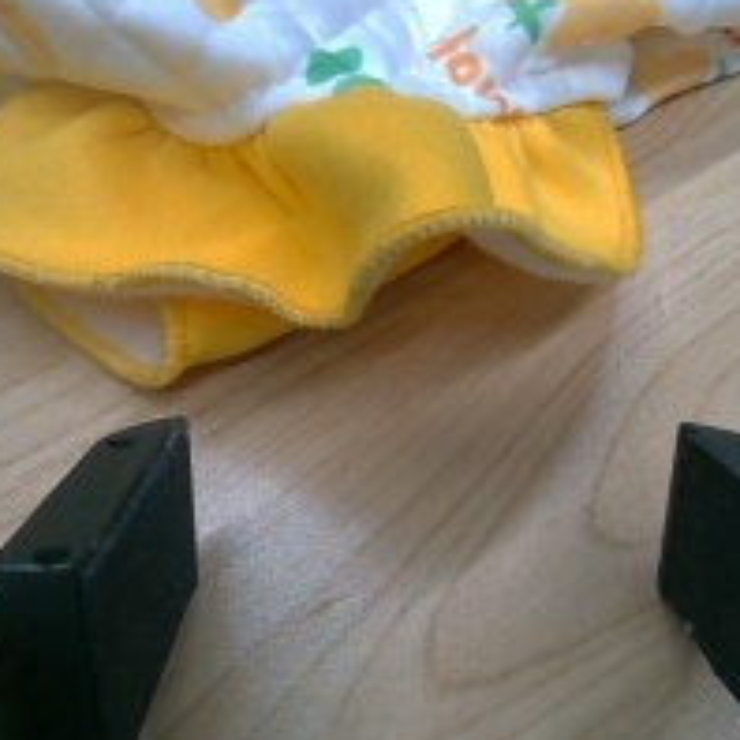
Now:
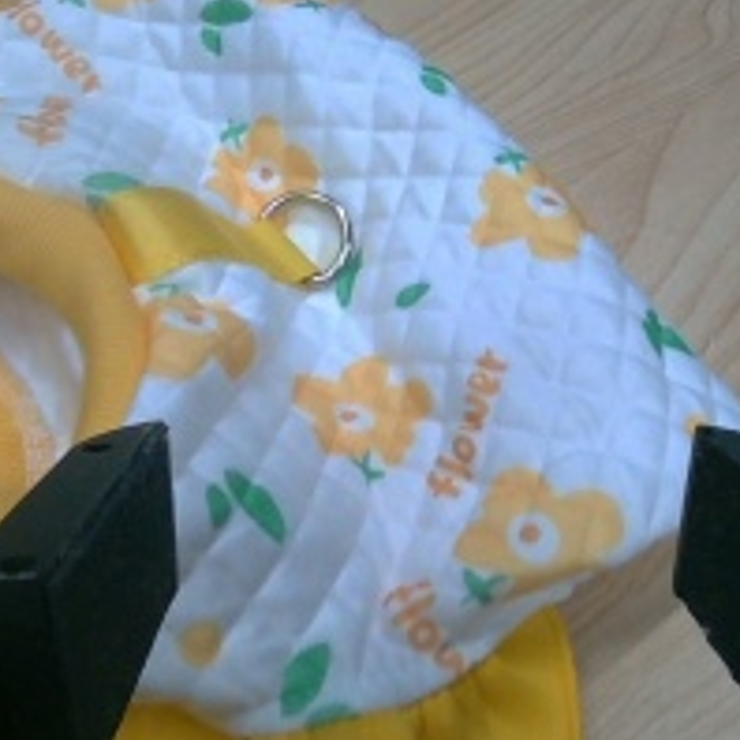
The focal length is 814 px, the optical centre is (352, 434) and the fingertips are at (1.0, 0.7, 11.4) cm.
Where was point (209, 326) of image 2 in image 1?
out of view
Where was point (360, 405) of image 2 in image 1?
out of view
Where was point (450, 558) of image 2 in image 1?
[494, 1]
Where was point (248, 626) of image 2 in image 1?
[271, 4]
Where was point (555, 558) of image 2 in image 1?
out of view
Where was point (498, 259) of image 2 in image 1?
out of view
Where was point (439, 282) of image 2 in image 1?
out of view
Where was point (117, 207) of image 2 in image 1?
out of view
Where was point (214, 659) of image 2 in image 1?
[234, 17]
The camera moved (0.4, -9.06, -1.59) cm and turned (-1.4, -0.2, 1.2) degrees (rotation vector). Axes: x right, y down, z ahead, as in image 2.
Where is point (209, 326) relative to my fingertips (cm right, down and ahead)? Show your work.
Match in image 1: out of view, so can't triangulate
Depth ≈ 14.1 cm
Right of the camera = (x - centre x) × depth / focal length = (209 - 352) × 14.1 / 814 = -2.5 cm
Down from the camera = (y - centre y) × depth / focal length = (326 - 434) × 14.1 / 814 = -1.9 cm
From the fingertips = (right, down, depth) - fingertips = (-2.5, -1.9, 14.1) - (1.0, 0.7, 11.4) = (-3.5, -2.6, 2.7) cm
Is that point where the fingertips would close? no
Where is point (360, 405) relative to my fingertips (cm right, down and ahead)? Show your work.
Match in image 1: out of view, so can't triangulate
Depth ≈ 16.6 cm
Right of the camera = (x - centre x) × depth / focal length = (360 - 352) × 16.6 / 814 = 0.2 cm
Down from the camera = (y - centre y) × depth / focal length = (405 - 434) × 16.6 / 814 = -0.6 cm
From the fingertips = (right, down, depth) - fingertips = (0.2, -0.6, 16.6) - (1.0, 0.7, 11.4) = (-0.8, -1.3, 5.2) cm
Is that point where the fingertips would close? no
